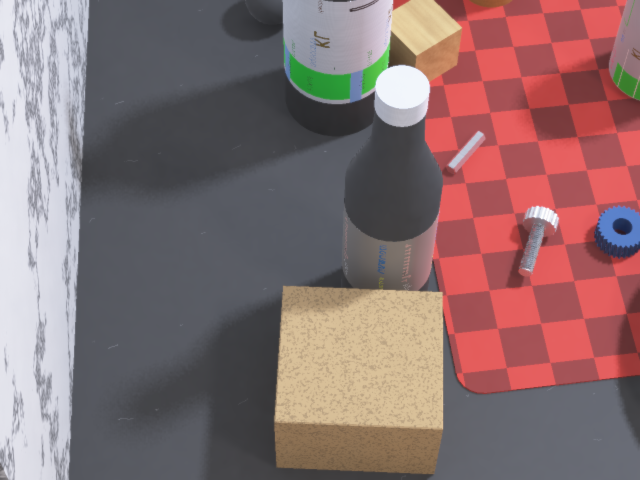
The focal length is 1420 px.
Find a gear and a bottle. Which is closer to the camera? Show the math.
Gear: pixel (614, 239), depth: about 98.7 cm
Bottle: pixel (392, 192), depth: about 83.6 cm
Depths: 83.6 < 98.7
Answer: bottle
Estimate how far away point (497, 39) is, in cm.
109.9
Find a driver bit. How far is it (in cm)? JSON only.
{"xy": [465, 152], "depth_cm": 103.3}
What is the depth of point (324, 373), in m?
0.870
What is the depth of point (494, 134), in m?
1.052
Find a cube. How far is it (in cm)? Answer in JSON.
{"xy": [424, 38], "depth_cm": 104.3}
